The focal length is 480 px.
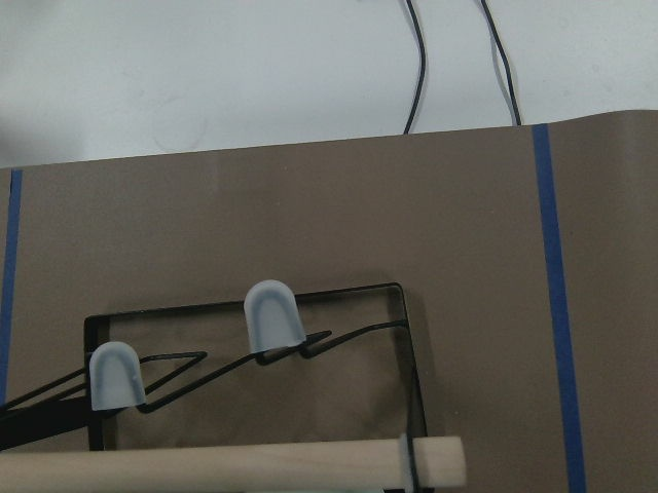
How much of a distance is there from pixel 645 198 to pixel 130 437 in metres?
0.39

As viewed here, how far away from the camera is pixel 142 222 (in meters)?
0.36

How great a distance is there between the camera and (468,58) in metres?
0.45

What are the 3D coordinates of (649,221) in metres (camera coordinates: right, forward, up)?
(0.207, 0.307, 0.018)

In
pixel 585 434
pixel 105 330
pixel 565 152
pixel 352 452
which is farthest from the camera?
pixel 105 330

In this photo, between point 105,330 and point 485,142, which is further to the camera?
point 105,330

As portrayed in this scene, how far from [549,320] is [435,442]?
0.20 m

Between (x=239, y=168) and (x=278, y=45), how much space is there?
0.636 ft

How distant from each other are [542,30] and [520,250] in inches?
9.90

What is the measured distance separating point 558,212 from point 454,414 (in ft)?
0.49

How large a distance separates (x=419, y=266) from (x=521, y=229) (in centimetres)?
7.2

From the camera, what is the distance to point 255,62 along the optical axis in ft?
1.59

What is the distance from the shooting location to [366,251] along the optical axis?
33.5cm

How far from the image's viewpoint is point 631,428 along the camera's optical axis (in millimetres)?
292

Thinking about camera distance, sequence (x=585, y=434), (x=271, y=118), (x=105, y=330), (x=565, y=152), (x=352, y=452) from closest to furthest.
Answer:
(x=352, y=452)
(x=585, y=434)
(x=565, y=152)
(x=105, y=330)
(x=271, y=118)

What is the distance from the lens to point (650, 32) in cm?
42.9

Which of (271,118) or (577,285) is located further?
(271,118)

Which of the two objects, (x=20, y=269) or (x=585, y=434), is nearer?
(x=585, y=434)

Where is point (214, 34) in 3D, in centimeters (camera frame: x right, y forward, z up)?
(-12.0, 49.8, 22.4)

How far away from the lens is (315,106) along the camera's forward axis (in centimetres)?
46.9

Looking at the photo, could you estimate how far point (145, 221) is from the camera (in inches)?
14.37

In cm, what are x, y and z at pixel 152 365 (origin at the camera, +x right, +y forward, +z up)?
(-12.7, 34.4, -8.4)

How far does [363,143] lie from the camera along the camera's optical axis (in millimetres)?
346
